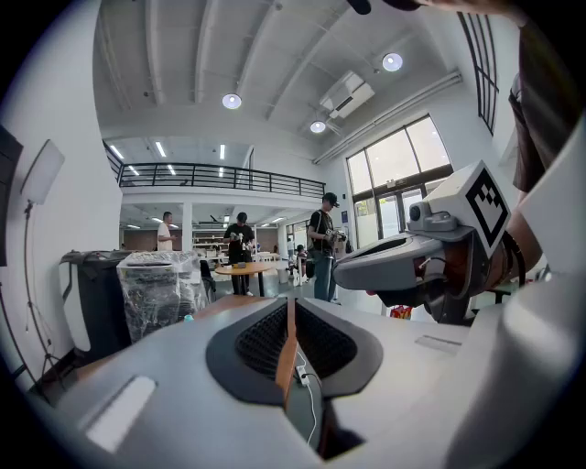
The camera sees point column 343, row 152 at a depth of 4.644 meters.
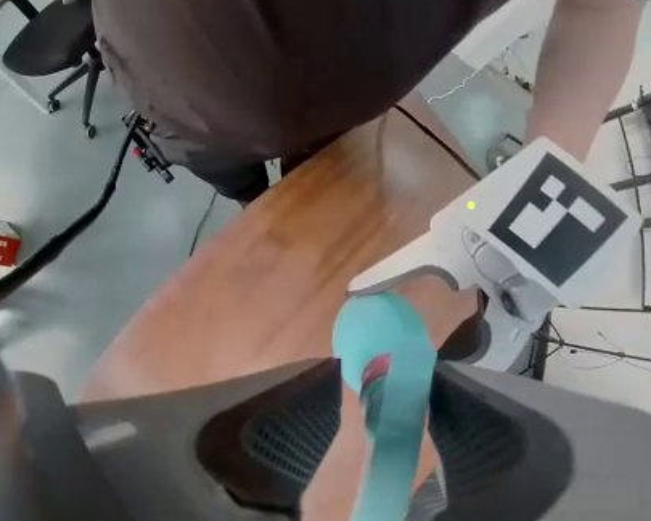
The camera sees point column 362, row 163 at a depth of 0.400 meters.
